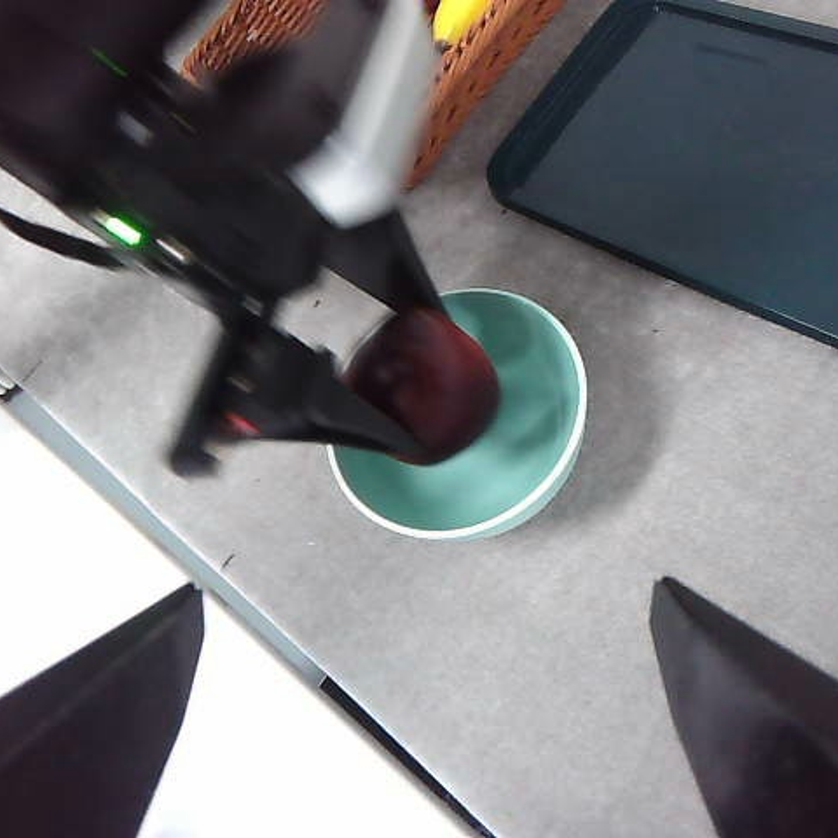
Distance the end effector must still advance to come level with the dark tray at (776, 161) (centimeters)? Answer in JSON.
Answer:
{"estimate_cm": 31.0}
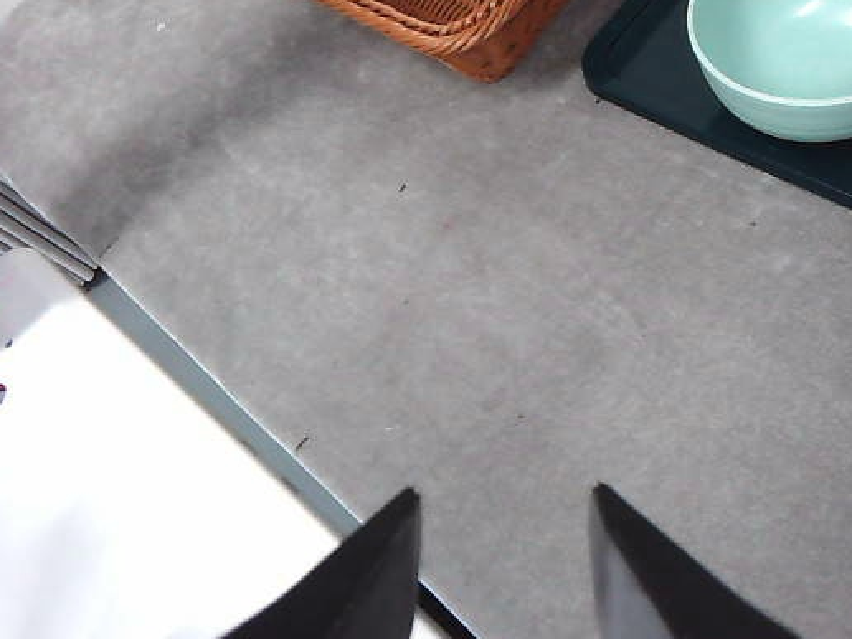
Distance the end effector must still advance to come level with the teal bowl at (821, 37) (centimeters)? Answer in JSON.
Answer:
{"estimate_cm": 30.6}
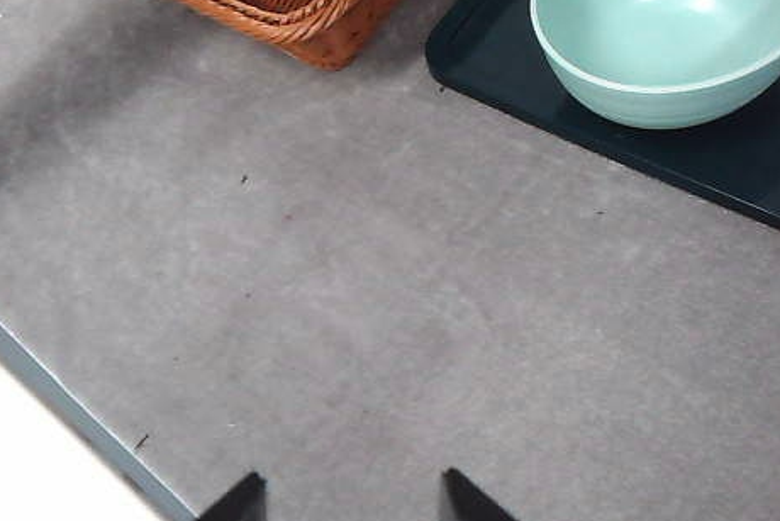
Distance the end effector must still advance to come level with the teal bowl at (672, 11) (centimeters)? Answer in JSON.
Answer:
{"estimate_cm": 31.0}
